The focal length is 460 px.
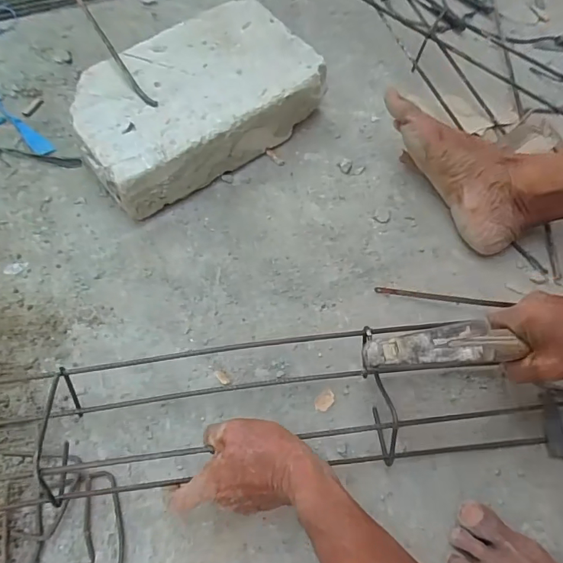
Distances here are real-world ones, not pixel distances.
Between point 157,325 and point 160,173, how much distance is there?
177 mm

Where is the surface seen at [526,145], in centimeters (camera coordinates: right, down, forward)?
(32.9, -18.1, 62.6)

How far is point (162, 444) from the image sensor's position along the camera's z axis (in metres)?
0.465

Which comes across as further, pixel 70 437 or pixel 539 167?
pixel 539 167

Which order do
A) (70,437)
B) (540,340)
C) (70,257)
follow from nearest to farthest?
(540,340) → (70,437) → (70,257)

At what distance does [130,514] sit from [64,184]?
1.420 feet

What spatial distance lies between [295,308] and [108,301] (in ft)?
0.721

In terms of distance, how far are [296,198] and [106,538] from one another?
0.442 m

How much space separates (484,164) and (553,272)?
0.159 metres

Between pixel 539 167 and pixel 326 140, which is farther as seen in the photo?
pixel 326 140

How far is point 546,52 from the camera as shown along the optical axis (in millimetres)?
755

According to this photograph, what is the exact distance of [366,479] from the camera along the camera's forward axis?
1.463 feet

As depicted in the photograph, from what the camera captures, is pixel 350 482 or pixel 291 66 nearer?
pixel 350 482

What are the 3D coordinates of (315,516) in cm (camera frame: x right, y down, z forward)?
(2.4, 16.3, 30.8)

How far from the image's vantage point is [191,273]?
562 mm

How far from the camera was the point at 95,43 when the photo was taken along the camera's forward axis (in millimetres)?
752

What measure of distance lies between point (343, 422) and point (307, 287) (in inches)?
6.48

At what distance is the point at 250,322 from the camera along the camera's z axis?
0.529 meters

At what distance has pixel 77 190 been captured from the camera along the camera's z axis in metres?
0.628

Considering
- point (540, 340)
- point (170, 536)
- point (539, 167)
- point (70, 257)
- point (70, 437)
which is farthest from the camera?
point (70, 257)

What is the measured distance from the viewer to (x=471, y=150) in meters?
0.539

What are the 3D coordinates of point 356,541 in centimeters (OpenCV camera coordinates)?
(4.9, 16.8, 28.5)

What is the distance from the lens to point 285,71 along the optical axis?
24.13 inches
